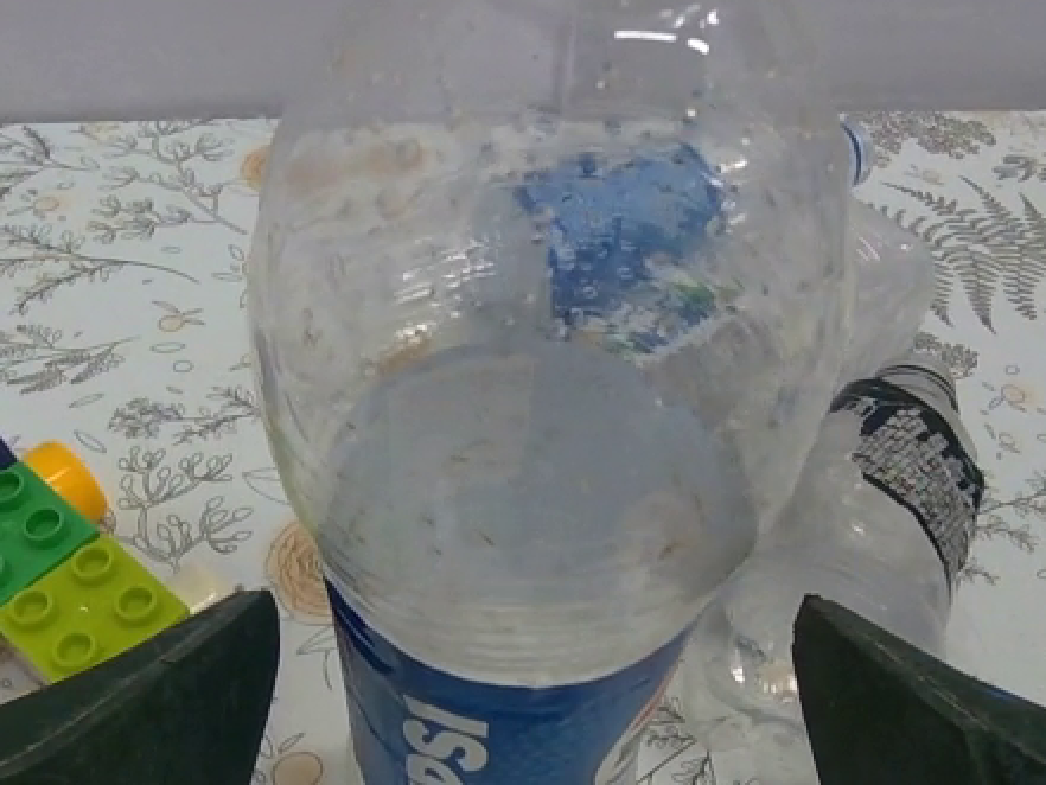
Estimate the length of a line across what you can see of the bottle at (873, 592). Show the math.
Real size ≈ 5.0 cm
Edges: (772, 531), (942, 634)
Apparent size = √((942 − 772)² + (634 − 531)²) = 199 px
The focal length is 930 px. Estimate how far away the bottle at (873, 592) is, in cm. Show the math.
Depth = focal length × real size ÷ apparent size = 930 × 5.0 ÷ 199 = 23.4 cm
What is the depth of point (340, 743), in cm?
24.7
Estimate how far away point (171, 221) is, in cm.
36.9
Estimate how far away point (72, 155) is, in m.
0.389
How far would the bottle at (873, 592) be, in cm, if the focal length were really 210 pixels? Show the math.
Depth = focal length × real size ÷ apparent size = 210 × 5.0 ÷ 199 = 5.3 cm
